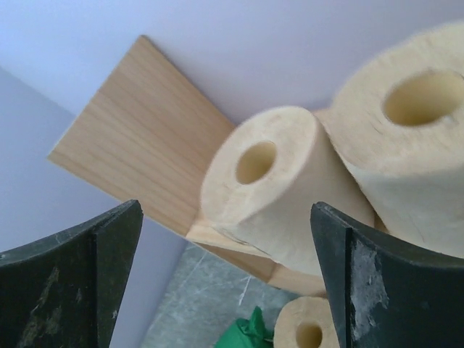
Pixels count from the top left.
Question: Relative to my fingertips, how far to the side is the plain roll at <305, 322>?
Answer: About 10.1 cm right.

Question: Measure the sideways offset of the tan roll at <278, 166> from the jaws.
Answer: 3.1 cm right, more or less.

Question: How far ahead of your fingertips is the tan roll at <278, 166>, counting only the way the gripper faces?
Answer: Still 4.8 cm.

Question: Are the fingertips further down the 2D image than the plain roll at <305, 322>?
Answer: No.

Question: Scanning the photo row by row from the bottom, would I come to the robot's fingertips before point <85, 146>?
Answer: Yes.

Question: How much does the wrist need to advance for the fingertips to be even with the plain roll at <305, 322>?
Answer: About 0.9 cm.

